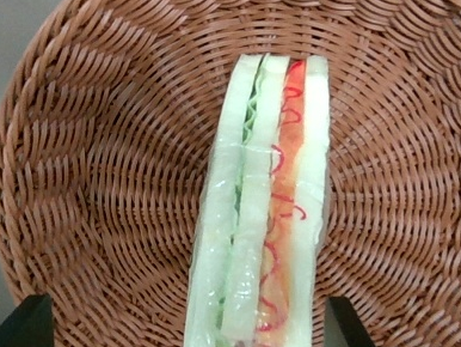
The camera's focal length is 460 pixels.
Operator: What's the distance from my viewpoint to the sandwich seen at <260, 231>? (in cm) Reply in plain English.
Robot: It's 18.5 cm away.
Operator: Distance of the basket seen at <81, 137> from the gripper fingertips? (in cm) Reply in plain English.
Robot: approx 14.0 cm
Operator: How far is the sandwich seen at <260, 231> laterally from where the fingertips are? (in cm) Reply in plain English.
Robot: Roughly 2.6 cm right.
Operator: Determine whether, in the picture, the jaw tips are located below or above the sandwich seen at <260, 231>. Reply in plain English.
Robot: The jaw tips appear below the sandwich seen at <260, 231> in the picture.
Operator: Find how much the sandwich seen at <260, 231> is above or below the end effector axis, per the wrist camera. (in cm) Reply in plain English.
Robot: Roughly 1.8 cm up.
